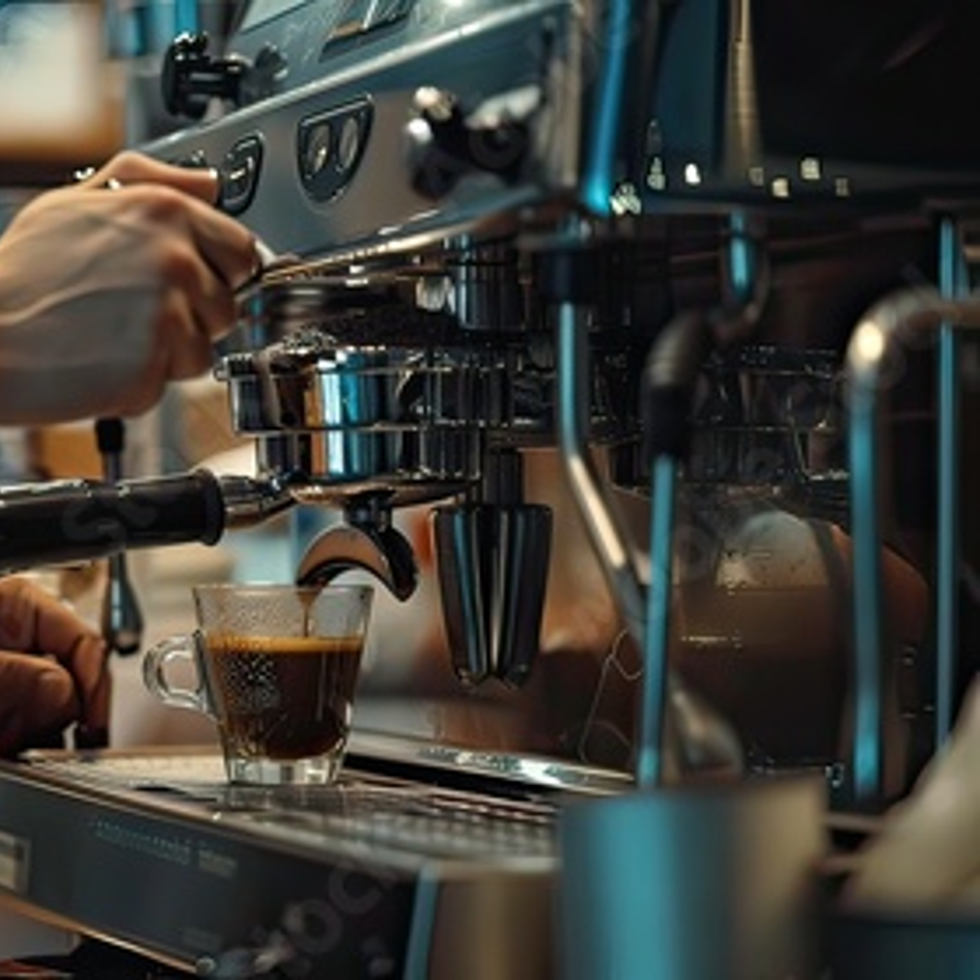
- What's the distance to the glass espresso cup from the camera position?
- 1.43 metres from the camera.
